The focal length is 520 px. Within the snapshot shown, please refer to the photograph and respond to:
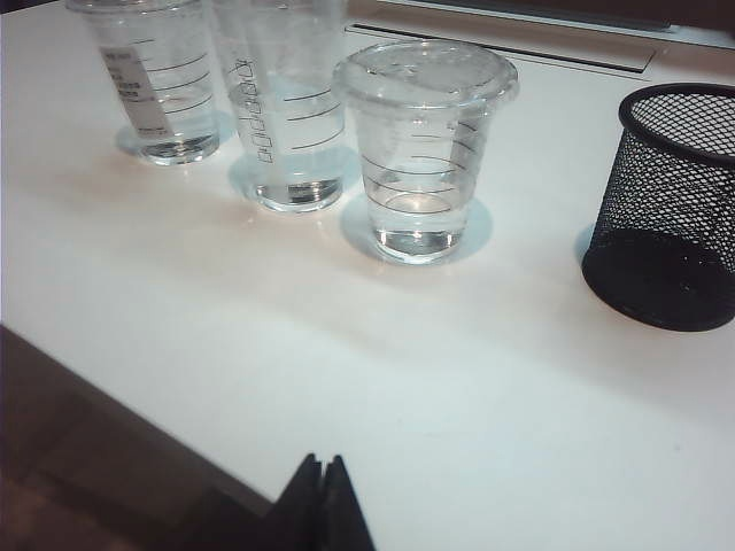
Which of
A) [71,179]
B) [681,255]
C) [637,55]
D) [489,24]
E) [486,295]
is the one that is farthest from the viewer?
[489,24]

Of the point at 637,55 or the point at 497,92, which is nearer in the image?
the point at 497,92

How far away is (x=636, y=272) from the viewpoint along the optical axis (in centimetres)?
28.1

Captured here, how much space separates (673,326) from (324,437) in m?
0.19

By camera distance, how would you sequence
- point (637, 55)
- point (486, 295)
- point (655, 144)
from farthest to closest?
1. point (637, 55)
2. point (486, 295)
3. point (655, 144)

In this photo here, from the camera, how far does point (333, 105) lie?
32.5 cm

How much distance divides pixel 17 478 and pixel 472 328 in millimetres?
939

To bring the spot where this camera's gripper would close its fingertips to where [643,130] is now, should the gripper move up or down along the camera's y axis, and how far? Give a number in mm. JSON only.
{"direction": "up", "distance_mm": 102}

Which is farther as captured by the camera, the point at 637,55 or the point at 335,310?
the point at 637,55

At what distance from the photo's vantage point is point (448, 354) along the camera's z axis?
26.5cm

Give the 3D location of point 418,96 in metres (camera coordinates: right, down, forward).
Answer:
(0.021, -0.084, 0.247)

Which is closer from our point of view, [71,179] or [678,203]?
[678,203]

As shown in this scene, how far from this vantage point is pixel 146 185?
1.307 feet

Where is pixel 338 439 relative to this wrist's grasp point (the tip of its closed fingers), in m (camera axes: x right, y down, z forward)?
(-0.007, 0.035, 0.133)

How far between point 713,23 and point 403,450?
65.8 centimetres

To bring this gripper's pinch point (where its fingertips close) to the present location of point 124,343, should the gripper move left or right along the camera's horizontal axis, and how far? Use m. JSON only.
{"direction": "left", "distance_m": 0.121}

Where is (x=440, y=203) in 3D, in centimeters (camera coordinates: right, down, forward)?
(3.7, -3.9, 29.2)

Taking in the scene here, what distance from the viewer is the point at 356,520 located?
7.9 centimetres

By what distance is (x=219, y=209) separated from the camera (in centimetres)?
37.1

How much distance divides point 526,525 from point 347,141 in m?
0.34

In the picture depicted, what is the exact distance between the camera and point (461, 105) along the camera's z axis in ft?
0.80

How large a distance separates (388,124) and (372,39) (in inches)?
18.34

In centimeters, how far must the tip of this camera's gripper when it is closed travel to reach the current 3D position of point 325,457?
13.3

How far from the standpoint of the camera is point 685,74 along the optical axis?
0.55 meters

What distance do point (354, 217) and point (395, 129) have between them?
0.11 metres

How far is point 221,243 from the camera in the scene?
34.0 centimetres

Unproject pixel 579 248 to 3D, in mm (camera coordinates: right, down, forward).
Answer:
(129, -16, 329)
